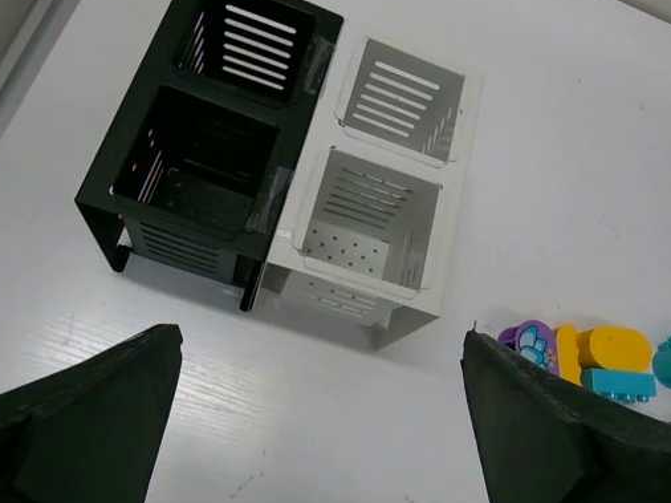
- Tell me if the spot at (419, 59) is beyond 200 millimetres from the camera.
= Yes
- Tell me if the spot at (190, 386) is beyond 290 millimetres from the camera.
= Yes
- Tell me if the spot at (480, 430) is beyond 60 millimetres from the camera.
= Yes
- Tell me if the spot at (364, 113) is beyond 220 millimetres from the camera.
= Yes
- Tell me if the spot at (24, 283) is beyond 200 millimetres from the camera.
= Yes
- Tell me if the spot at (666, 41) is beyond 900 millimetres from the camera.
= No
